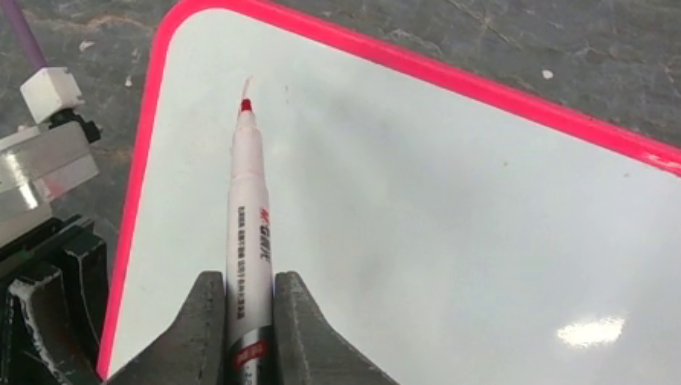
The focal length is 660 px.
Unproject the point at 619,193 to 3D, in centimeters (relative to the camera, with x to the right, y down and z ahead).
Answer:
(7.6, 0.0, 19.2)

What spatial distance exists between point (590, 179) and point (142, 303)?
16.8 cm

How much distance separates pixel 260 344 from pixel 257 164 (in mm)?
56

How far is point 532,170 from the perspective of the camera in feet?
0.645

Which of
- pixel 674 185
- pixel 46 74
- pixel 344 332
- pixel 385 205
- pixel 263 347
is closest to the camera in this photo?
pixel 263 347

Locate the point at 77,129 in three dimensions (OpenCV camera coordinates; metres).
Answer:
(-0.102, -0.025, 0.247)

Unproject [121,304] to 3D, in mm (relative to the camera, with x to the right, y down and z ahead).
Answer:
(-90, 46, 260)

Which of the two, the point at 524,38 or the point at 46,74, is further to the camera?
the point at 524,38

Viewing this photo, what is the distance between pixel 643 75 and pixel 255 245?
410 millimetres

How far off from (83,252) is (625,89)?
0.368 m

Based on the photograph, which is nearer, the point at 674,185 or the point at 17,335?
the point at 674,185

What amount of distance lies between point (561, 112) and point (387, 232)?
6.3 centimetres

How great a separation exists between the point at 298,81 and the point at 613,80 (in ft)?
1.073

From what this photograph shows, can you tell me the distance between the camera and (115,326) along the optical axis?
0.871ft

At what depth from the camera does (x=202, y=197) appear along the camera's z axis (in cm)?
23.1

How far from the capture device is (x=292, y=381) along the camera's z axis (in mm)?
88

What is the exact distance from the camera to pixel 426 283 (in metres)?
0.218

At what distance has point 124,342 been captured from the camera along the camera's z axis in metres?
0.267

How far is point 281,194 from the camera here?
222 millimetres

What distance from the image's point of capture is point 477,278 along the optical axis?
0.213 metres

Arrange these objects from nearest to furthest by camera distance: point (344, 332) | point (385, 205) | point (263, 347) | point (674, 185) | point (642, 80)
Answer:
point (263, 347) → point (674, 185) → point (385, 205) → point (344, 332) → point (642, 80)

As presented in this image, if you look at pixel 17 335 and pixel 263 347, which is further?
pixel 17 335

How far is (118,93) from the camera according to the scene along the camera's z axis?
452 mm
